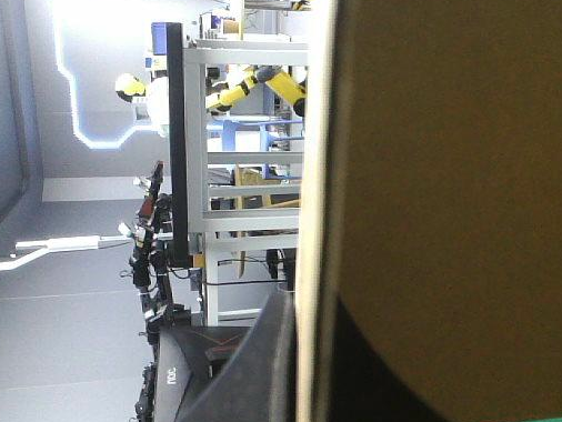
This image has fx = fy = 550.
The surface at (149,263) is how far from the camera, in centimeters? 208.2
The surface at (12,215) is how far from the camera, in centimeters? 550.9
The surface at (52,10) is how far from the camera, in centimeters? 521.9
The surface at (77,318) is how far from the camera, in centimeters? 423.1
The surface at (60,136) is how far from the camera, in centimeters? 570.0
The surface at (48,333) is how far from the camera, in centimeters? 407.7
